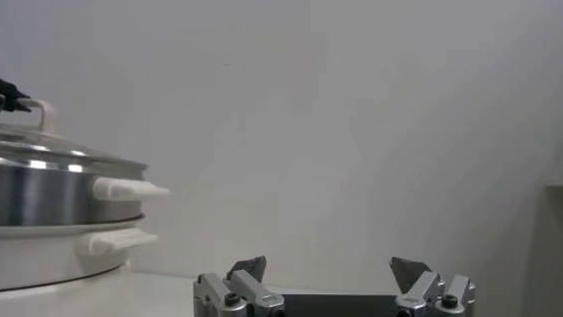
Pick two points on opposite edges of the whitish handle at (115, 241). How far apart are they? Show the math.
Real span ≈ 9.0 cm
Edge pixels: (76, 246), (158, 236)
Span in the image = √((158 - 76)² + (246 - 236)²) = 83 px
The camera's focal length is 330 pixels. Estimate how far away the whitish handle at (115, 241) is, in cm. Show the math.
Depth = focal length · real span / span in the image = 330 · 9.0 / 83 = 35.8 cm
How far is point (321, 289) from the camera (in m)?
0.708
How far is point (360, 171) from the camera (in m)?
0.712
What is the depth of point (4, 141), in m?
0.291
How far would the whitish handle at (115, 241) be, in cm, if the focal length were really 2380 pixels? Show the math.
Depth = focal length · real span / span in the image = 2380 · 9.0 / 83 = 258.1 cm
